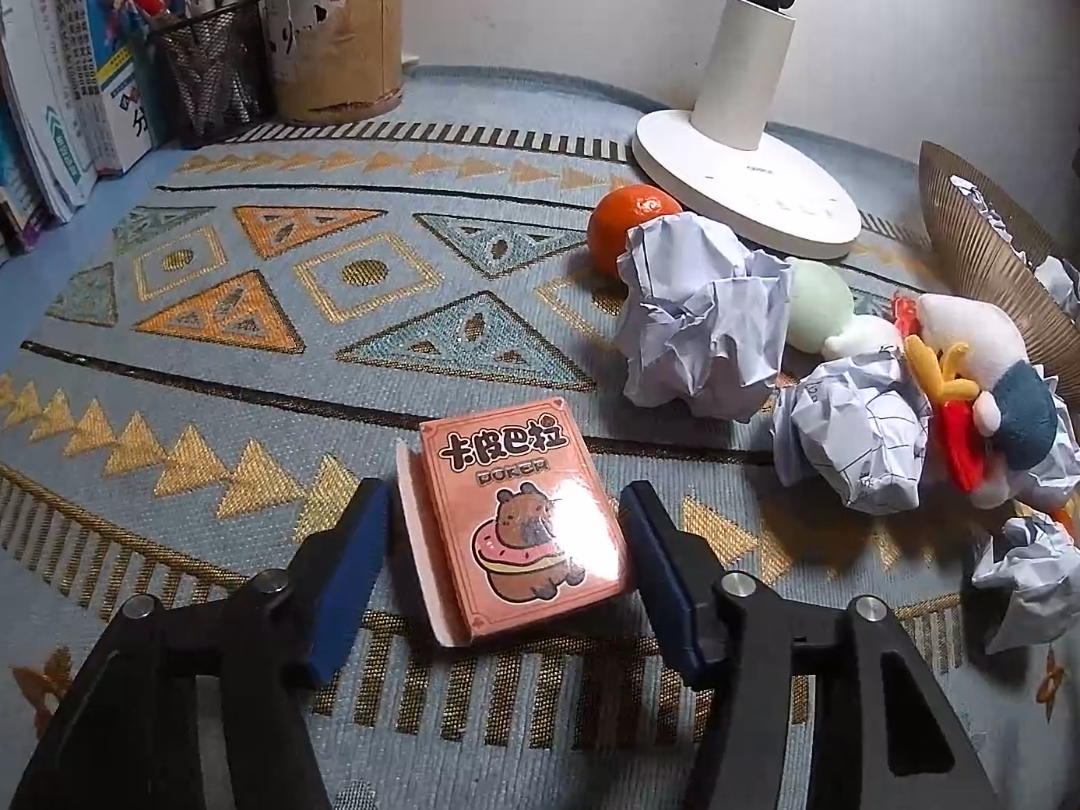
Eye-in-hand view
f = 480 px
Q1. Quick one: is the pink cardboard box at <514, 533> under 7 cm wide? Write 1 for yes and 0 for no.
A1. 1

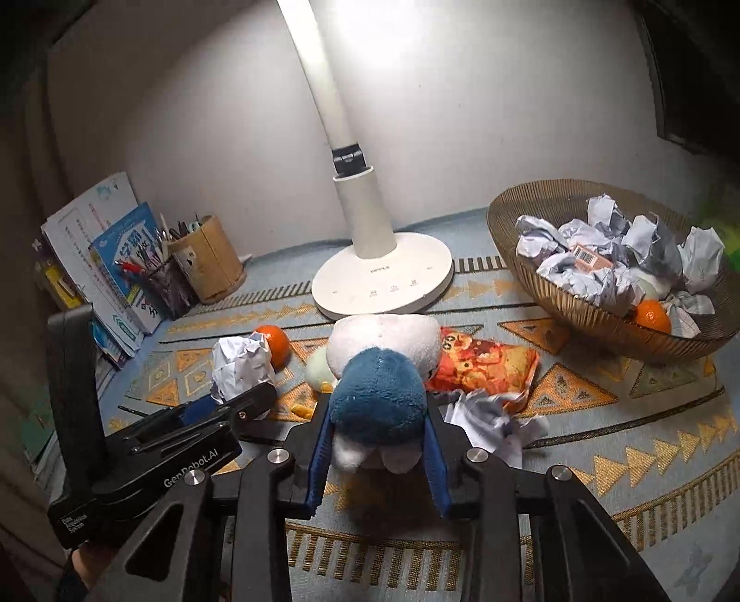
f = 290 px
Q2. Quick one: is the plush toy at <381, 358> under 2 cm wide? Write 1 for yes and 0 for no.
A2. 0

